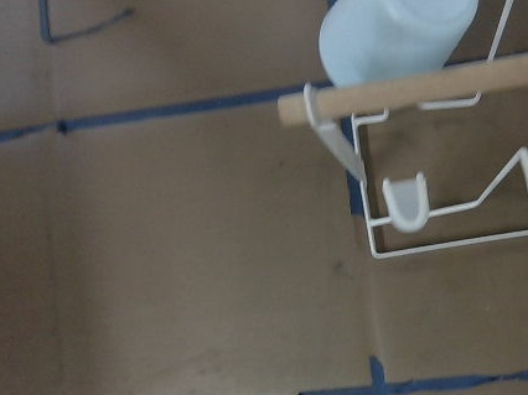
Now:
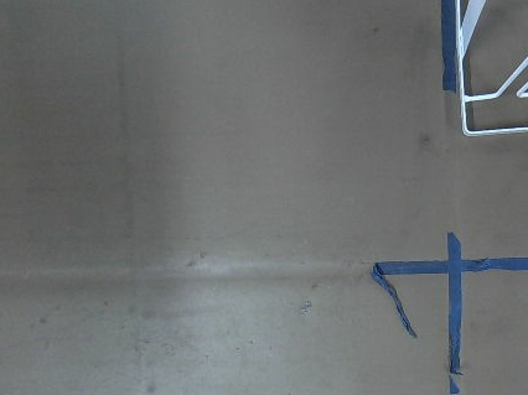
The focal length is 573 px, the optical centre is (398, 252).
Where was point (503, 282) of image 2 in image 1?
out of view
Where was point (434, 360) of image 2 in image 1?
out of view
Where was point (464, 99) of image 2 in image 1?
[370, 224]
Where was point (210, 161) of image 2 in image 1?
[133, 302]
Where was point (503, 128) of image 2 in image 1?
[416, 246]
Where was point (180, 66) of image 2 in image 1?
[102, 213]
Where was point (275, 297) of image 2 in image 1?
out of view
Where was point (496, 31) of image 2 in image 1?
[399, 151]
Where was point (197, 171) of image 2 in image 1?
[122, 313]
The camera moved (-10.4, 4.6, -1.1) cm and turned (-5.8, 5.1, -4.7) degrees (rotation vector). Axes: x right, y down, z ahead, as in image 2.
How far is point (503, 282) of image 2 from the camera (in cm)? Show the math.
In image 1: out of view, so can't triangulate
Depth by eye ≈ 45.1 cm
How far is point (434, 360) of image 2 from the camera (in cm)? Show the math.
In image 1: out of view, so can't triangulate
Depth by eye ≈ 45.6 cm
